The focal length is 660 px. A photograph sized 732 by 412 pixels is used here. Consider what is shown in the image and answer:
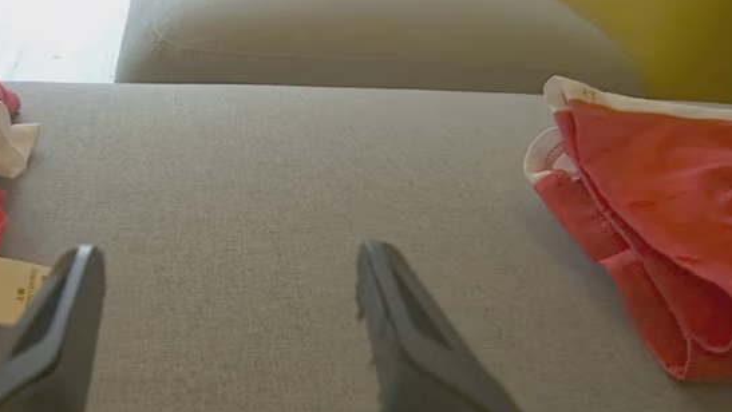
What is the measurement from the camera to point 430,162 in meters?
0.391

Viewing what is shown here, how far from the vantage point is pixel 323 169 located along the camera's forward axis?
14.44 inches

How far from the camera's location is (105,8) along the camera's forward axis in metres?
1.616

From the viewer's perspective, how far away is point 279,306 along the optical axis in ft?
0.878

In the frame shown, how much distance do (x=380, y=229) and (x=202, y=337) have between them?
0.364 feet

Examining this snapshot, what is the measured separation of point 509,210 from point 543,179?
28mm

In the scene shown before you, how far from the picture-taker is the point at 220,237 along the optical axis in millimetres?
297

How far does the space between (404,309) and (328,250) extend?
0.707 ft

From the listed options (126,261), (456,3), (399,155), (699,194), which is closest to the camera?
(126,261)

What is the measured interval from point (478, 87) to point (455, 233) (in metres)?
0.405

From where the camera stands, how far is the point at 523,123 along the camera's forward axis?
465 millimetres

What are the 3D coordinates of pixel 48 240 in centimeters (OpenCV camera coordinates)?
(-14.2, 1.5, 27.4)

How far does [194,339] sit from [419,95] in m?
0.294

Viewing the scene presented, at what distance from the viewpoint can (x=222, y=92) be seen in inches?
17.64

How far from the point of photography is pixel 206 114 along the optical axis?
410mm

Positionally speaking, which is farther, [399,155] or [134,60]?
[134,60]

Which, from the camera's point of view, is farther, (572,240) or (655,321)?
(572,240)

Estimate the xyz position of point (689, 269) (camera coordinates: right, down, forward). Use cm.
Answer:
(12.0, 2.4, 27.5)

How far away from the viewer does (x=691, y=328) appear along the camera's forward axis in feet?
0.894

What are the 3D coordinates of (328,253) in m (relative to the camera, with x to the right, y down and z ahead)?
(-0.017, 0.022, 0.301)

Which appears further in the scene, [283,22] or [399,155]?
[283,22]

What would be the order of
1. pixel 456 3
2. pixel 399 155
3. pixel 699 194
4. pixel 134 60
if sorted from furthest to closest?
pixel 456 3 → pixel 134 60 → pixel 399 155 → pixel 699 194

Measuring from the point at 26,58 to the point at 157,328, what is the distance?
1295 millimetres
